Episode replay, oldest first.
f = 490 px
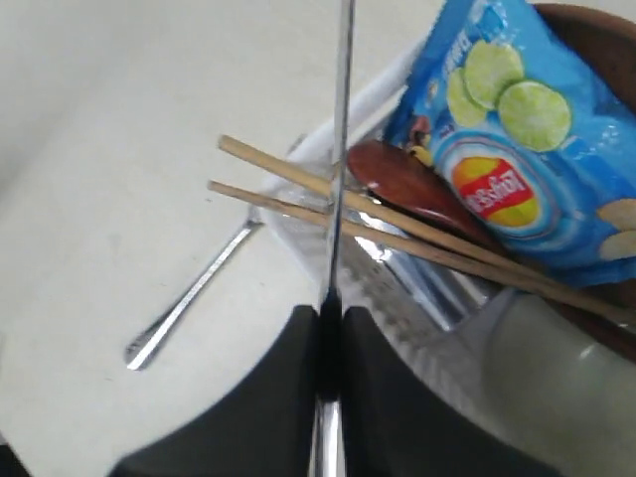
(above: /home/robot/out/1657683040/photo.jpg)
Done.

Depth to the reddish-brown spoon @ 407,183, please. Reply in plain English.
The distance from the camera to the reddish-brown spoon @ 407,183 is 22.9cm.
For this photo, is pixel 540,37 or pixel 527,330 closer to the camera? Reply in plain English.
Of pixel 540,37 and pixel 527,330, nearest the camera position is pixel 540,37.
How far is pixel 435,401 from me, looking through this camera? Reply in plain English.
The distance between the lens and pixel 435,401 is 7.7cm.
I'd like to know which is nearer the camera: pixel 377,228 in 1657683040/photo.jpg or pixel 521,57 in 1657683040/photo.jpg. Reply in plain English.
Depth-wise, of pixel 377,228 in 1657683040/photo.jpg and pixel 521,57 in 1657683040/photo.jpg, the nearer is pixel 521,57 in 1657683040/photo.jpg.
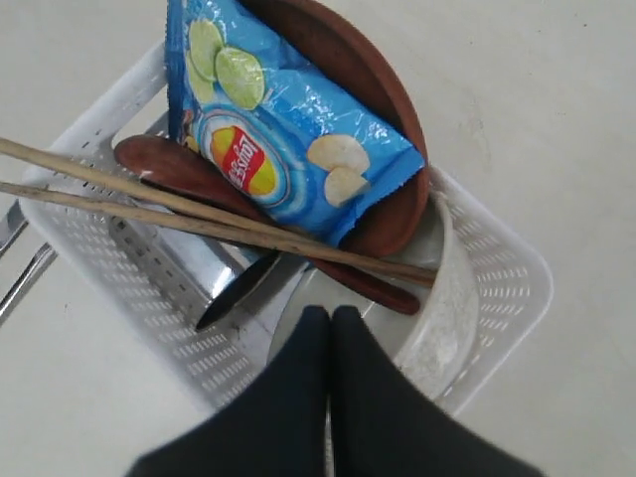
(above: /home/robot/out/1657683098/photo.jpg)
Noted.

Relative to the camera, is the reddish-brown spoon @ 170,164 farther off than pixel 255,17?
Yes
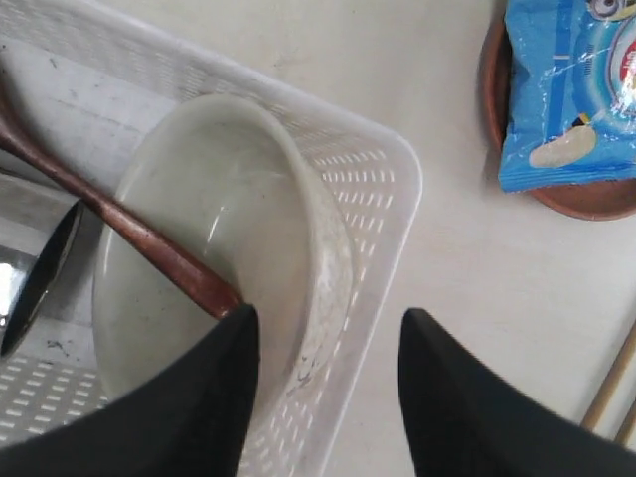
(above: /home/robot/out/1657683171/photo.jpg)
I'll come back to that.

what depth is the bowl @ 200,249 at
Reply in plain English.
The camera sees the bowl @ 200,249 at a depth of 21.6cm.
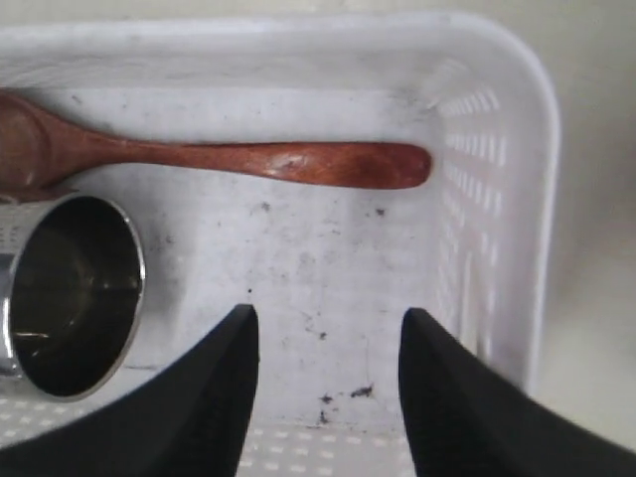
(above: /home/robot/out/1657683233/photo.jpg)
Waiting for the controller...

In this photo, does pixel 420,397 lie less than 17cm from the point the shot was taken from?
Yes
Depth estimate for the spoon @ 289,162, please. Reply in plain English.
The camera is separated from the spoon @ 289,162 by 16.2cm.
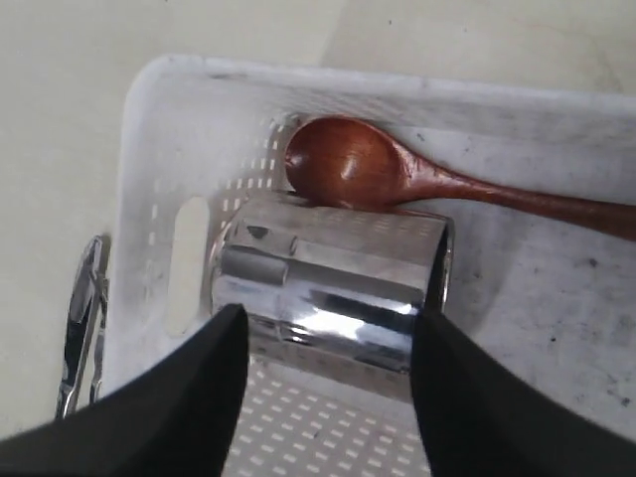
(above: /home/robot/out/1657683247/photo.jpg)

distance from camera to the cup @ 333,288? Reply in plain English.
The distance from the camera to the cup @ 333,288 is 15.4cm.
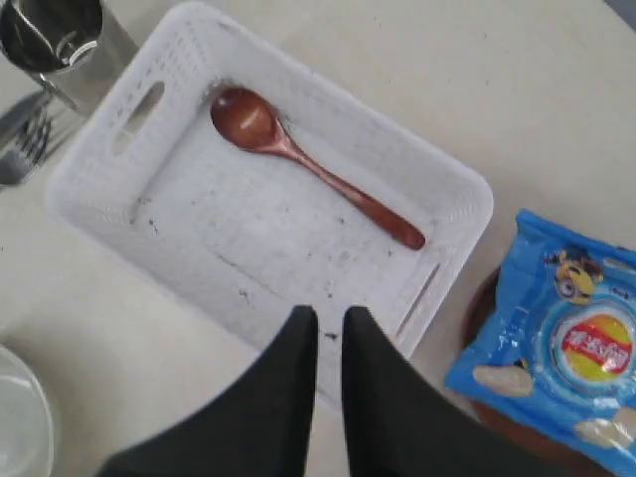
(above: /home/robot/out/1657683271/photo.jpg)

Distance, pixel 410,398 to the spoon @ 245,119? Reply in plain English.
The estimated distance from the spoon @ 245,119 to pixel 410,398 is 29.2cm.
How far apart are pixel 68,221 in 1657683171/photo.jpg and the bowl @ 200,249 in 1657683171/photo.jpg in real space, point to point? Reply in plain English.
The Euclidean distance from pixel 68,221 in 1657683171/photo.jpg to the bowl @ 200,249 in 1657683171/photo.jpg measures 5.3cm.
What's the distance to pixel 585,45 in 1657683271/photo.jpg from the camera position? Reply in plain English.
In camera coordinates, pixel 585,45 in 1657683271/photo.jpg has a depth of 37.8cm.
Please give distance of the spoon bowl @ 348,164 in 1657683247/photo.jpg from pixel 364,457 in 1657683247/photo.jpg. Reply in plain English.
The vector from the spoon bowl @ 348,164 in 1657683247/photo.jpg to pixel 364,457 in 1657683247/photo.jpg has a length of 11.8cm.
